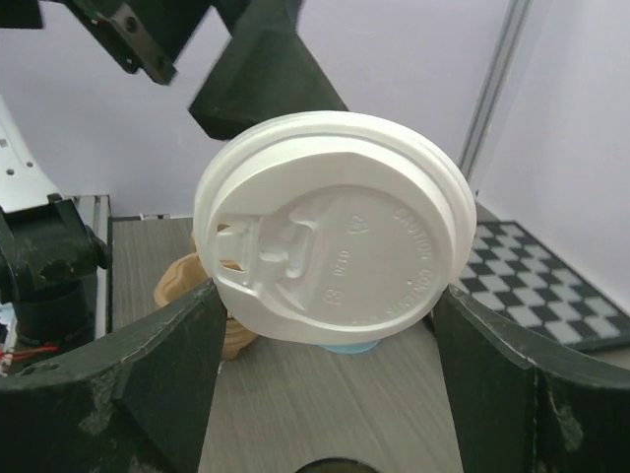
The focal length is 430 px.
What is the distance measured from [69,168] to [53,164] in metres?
0.022

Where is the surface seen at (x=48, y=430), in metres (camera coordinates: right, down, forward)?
(-0.036, 0.026, 0.059)

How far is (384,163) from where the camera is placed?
0.377ft

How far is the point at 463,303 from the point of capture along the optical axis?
11.9cm

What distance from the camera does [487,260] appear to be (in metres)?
0.674

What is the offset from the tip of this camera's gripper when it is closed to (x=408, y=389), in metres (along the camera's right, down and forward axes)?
(0.097, 0.149, 0.311)

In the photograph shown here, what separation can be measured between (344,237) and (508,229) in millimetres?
745

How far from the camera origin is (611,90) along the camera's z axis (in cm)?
64.6

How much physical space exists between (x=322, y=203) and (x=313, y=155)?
0.015 metres

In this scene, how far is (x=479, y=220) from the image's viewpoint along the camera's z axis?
836mm

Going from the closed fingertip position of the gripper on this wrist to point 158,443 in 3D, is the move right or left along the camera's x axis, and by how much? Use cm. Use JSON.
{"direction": "left", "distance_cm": 4.0}

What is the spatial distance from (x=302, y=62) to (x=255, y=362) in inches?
14.27

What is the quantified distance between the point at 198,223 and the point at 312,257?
3.6 cm

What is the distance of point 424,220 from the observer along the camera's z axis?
12.1 centimetres

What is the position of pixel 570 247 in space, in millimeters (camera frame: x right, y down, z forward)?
(457, 20, 732)

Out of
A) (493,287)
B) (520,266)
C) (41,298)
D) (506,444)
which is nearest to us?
(506,444)

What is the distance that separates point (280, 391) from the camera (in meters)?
0.440

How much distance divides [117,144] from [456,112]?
2.075 feet

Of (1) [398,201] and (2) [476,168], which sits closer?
(1) [398,201]

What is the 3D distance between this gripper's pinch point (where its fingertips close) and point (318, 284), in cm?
1.4

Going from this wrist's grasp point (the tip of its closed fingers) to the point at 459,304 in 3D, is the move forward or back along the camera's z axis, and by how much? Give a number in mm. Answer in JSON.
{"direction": "back", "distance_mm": 28}

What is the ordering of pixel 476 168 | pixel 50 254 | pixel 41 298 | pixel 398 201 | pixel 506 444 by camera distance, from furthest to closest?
pixel 476 168 → pixel 41 298 → pixel 50 254 → pixel 398 201 → pixel 506 444

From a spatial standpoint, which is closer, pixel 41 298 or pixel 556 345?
pixel 556 345

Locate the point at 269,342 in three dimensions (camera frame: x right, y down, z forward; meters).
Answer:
(-0.052, 0.123, 0.497)

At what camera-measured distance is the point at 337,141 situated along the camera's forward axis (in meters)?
0.117

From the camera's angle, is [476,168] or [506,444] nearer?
[506,444]

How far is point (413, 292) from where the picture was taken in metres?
0.135
